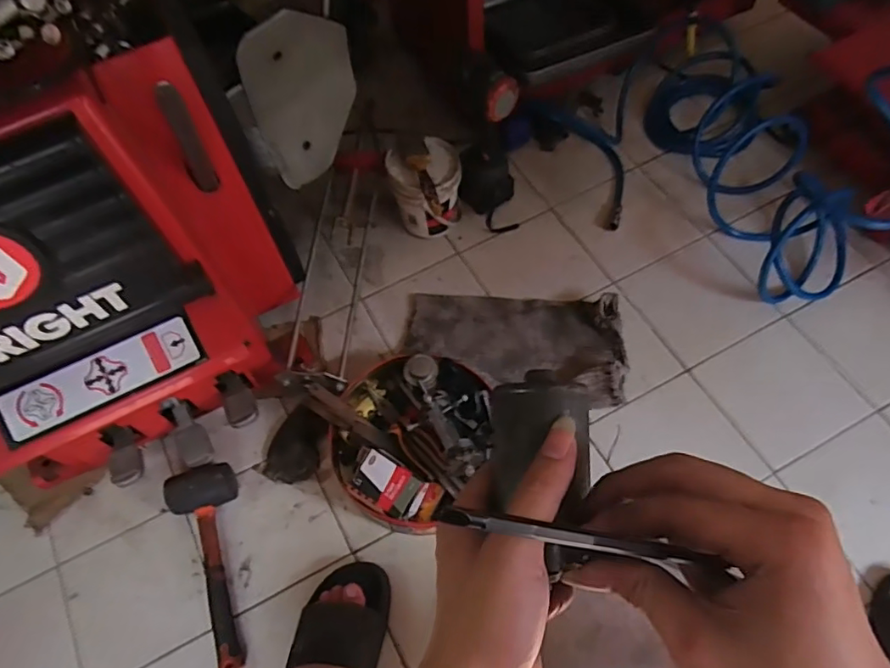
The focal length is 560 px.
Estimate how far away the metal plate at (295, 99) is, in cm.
78.2
